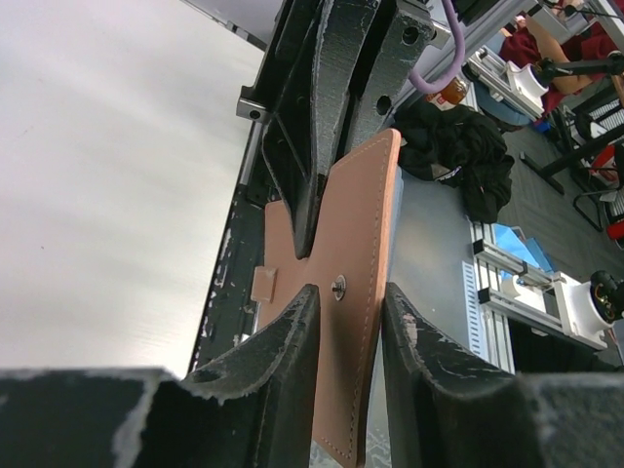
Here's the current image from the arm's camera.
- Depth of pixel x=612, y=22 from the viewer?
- Approximately 31.4 in.
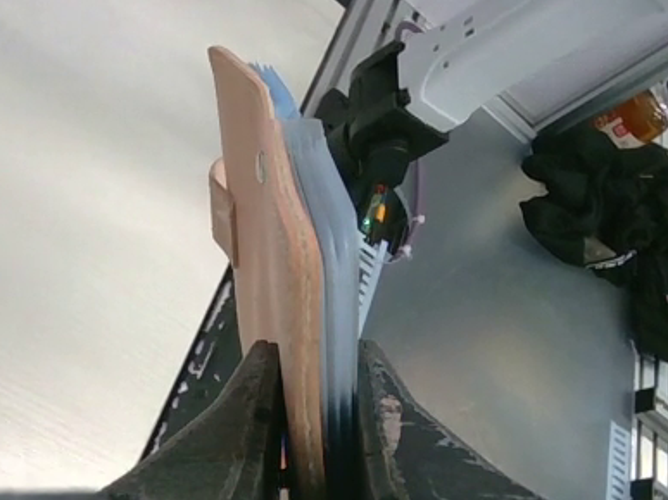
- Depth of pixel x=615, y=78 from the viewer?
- Approximately 34.2 in.
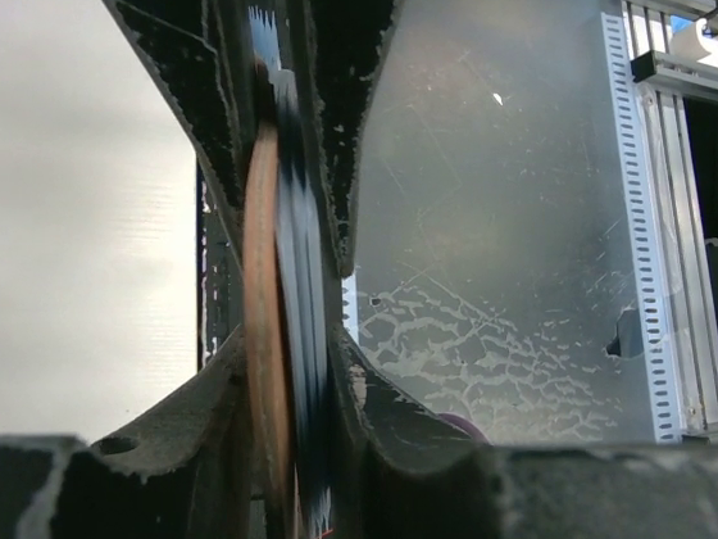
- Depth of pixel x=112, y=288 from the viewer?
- Approximately 14.6 in.
